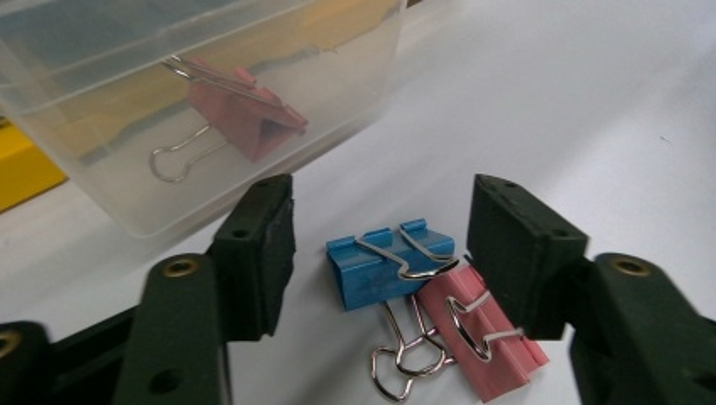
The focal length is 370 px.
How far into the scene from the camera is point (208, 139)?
110mm

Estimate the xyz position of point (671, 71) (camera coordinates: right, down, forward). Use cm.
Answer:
(19.9, -8.4, 23.2)

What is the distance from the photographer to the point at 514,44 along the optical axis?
235 mm

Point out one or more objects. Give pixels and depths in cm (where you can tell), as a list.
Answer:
- clear drawer [355,93]
- blue binder clip [380,270]: 12.8 cm
- red clip [245,108]: 11.1 cm

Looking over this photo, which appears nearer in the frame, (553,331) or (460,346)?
(553,331)

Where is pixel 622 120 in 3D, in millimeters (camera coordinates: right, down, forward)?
(148, -46, 203)

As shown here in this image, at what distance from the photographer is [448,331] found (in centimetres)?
12.7

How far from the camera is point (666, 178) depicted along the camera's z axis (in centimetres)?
18.3

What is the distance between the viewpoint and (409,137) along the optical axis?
0.185 meters

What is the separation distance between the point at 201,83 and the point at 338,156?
0.089 metres

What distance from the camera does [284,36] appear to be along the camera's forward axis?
0.101 metres

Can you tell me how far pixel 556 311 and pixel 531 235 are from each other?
0.017 metres

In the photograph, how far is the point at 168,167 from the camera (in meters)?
0.106

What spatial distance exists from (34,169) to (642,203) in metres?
0.265

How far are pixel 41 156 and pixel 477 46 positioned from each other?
0.764 feet

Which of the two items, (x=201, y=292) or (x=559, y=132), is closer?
(x=201, y=292)

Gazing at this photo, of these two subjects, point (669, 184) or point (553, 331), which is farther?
point (669, 184)

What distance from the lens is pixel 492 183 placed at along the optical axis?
96 millimetres
